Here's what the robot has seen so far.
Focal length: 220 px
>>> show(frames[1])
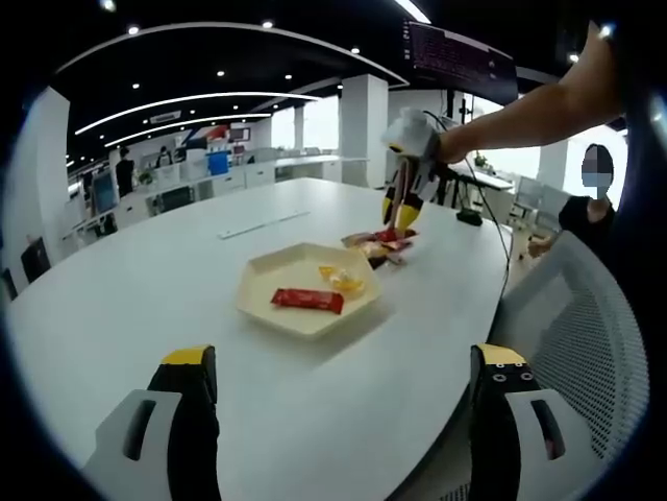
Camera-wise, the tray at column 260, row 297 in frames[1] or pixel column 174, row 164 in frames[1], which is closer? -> tray at column 260, row 297 in frames[1]
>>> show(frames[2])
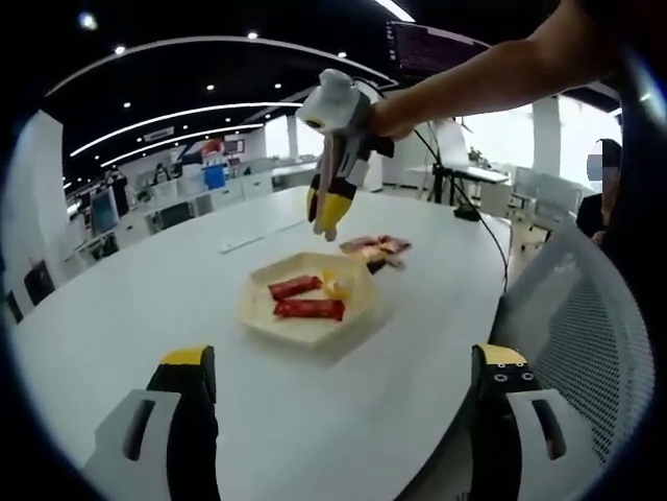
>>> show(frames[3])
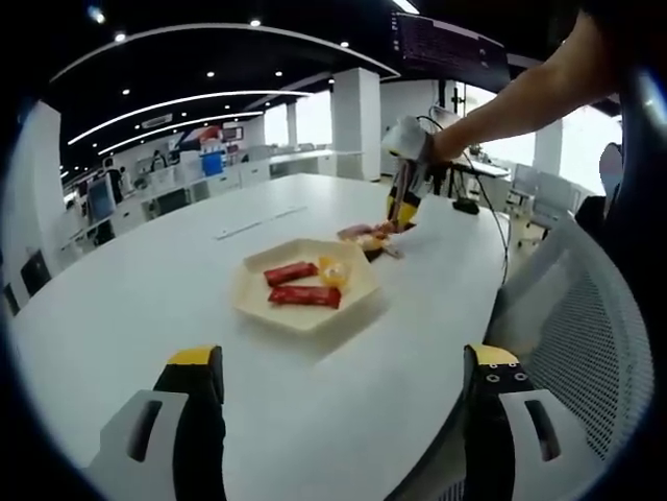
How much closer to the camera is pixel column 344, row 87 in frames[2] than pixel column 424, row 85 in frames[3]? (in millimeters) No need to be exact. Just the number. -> 3303
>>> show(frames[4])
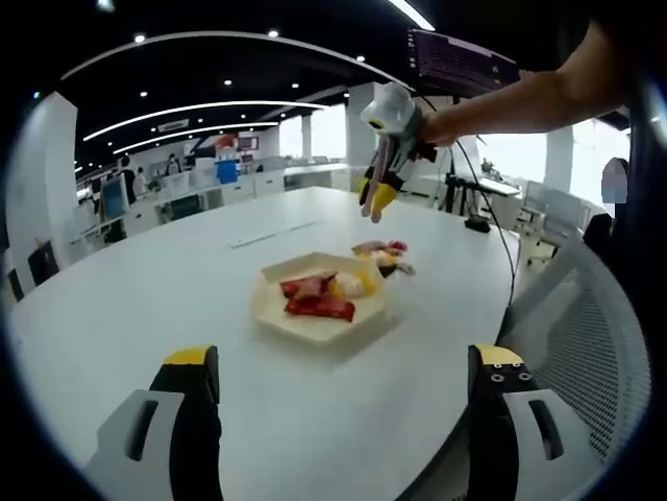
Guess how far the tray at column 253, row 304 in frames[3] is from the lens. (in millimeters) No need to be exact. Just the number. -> 285
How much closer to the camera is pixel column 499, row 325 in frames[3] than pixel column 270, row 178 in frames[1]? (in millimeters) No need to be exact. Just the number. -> 2358
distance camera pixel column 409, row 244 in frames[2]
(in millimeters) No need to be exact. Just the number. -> 494
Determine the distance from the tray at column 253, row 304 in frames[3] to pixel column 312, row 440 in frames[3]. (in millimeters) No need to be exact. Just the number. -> 198
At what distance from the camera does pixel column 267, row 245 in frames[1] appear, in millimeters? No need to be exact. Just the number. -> 473
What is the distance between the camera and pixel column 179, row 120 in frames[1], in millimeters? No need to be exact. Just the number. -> 4105
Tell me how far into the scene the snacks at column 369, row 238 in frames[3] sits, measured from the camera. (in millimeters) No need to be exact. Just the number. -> 430
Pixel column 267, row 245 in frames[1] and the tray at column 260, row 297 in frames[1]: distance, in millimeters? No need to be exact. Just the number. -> 195
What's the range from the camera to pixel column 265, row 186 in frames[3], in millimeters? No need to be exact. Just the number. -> 1060
